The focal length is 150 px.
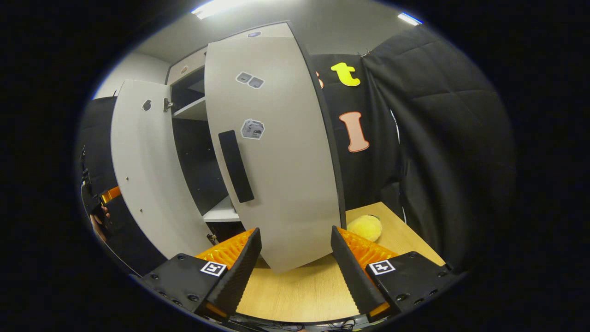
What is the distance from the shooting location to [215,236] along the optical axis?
1.511 feet

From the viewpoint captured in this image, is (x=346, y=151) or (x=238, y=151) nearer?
(x=238, y=151)

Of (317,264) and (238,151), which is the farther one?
(317,264)

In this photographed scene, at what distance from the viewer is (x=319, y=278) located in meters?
0.39

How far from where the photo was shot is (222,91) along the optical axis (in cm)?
23.3

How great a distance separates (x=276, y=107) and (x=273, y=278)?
65.4cm

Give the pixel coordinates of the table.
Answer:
(299, 295)

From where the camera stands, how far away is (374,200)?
3.299 feet

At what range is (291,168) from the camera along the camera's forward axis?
313mm

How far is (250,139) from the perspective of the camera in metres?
0.27

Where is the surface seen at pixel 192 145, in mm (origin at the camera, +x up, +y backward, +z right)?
(110, -494, -425)

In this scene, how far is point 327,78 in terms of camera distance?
0.86 meters

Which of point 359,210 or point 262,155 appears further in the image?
point 359,210

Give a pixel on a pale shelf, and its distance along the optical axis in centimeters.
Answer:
(223, 213), 46.4 centimeters

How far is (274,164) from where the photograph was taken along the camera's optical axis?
298mm

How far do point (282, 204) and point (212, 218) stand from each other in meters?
0.31

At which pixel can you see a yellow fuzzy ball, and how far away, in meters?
[364,227], 0.525 meters

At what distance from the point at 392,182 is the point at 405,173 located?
13.0 cm

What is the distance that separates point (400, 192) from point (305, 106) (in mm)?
983

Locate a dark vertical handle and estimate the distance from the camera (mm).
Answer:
(236,166), 259 mm

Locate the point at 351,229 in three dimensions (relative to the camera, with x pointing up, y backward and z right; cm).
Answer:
(-29.7, -56.1, 24.2)
